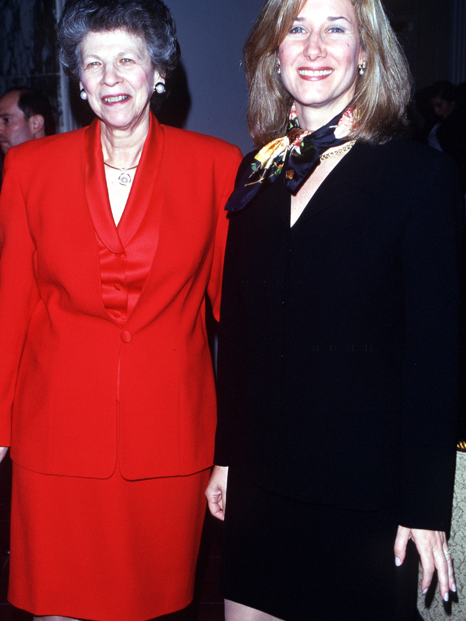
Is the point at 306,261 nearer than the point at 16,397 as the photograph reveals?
Yes

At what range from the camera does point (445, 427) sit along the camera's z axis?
4.30 feet

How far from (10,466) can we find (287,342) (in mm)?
2776

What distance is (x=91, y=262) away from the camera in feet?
5.14

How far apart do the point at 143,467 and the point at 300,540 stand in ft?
1.34

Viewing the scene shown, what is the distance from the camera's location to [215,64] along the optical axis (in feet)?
10.2

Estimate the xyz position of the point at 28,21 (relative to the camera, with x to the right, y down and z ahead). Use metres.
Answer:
(-0.93, -1.32, 3.09)

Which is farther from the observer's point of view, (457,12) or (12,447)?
(457,12)

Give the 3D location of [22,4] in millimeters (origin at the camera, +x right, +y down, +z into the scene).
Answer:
(-957, -1392, 3079)

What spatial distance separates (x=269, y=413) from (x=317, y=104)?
67 cm

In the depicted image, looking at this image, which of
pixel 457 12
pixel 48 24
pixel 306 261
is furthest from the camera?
pixel 457 12

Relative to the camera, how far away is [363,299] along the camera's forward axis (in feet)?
4.41

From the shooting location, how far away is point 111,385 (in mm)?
1579

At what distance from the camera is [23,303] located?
1.67m

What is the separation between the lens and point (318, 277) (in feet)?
4.51

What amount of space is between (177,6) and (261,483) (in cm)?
227

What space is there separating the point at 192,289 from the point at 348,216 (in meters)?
0.48

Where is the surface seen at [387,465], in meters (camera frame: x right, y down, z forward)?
(0.32, 0.32, 1.36)

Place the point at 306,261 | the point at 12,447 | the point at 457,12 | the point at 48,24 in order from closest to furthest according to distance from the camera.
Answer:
the point at 306,261 → the point at 12,447 → the point at 48,24 → the point at 457,12

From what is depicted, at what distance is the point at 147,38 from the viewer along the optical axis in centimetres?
160

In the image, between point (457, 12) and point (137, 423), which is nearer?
point (137, 423)

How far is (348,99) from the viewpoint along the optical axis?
1.48m

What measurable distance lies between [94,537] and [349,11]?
136cm
